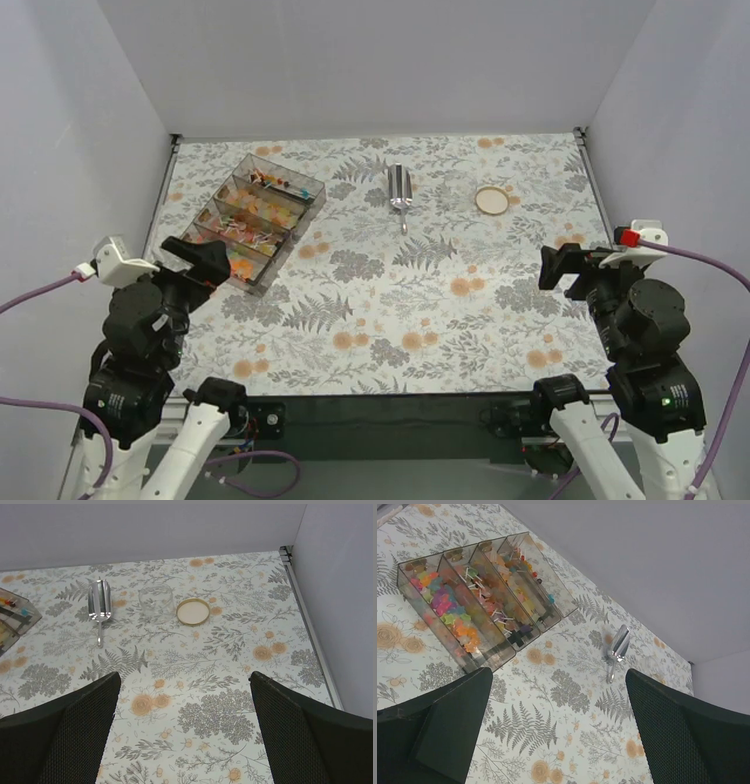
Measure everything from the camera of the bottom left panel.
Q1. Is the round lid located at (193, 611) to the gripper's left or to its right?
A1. right

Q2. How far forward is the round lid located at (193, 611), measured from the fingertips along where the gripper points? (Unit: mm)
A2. 362

